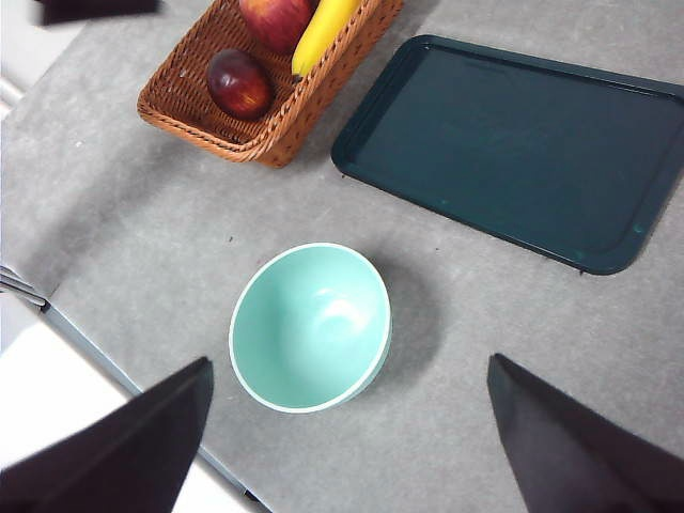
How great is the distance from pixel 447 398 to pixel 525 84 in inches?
10.53

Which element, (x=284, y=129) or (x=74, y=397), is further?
(x=74, y=397)

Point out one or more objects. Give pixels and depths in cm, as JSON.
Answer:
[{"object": "turquoise ceramic bowl", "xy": [311, 326], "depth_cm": 38.9}, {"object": "grey table", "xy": [161, 214], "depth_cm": 49.9}, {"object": "dark teal rectangular tray", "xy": [513, 150], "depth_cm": 38.8}]

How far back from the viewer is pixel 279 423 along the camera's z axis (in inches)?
14.35

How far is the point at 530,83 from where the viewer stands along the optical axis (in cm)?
40.8

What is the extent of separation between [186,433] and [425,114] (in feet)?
1.248

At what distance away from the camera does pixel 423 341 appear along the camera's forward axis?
353 millimetres

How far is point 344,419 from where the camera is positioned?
349 millimetres

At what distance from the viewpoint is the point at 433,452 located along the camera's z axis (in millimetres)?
319

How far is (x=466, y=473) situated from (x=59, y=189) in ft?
1.779

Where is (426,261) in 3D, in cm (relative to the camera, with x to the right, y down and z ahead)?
(6.0, 0.5, 37.8)

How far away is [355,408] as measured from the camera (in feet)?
1.147

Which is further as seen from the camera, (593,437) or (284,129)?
(284,129)

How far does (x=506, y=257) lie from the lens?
1.171 ft

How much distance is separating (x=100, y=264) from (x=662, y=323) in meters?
0.493

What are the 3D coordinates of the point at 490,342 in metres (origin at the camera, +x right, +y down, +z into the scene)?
(0.097, 0.061, 0.336)

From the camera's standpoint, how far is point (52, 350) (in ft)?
1.551

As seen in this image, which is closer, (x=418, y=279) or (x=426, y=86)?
(x=418, y=279)
